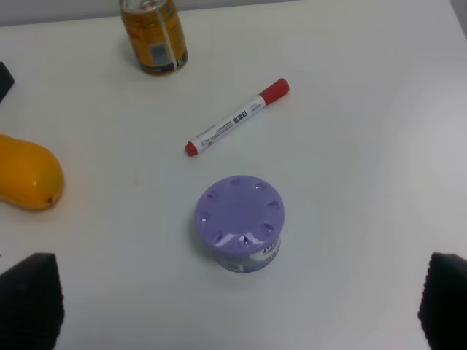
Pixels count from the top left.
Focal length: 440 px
1. Fingertips to the mango: how far in cm?
35.8cm in a straight line.
